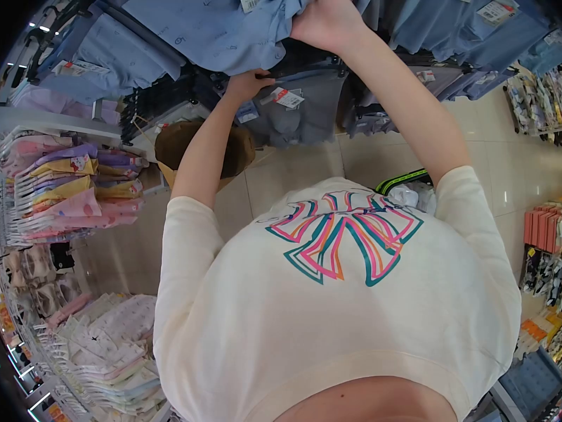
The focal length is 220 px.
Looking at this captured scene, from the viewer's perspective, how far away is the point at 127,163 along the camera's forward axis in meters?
0.880

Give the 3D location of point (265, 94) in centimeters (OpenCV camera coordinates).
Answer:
(-3.9, -26.5, 43.9)

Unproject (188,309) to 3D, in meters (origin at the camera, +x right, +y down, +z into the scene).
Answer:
(-0.086, 0.088, 0.169)

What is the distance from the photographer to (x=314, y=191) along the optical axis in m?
0.343

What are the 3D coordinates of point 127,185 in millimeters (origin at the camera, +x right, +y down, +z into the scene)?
(-771, -132, 877)

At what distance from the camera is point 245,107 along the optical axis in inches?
18.36

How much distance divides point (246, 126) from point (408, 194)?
746mm

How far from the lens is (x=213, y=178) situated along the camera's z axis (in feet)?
0.996

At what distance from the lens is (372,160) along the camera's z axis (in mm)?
1247

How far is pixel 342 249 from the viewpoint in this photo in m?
0.197

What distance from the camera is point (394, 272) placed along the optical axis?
165 millimetres

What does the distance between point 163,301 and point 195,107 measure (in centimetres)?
47.1

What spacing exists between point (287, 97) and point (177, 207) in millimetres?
369

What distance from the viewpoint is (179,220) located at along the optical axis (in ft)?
0.817

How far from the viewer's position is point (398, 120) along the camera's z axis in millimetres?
221
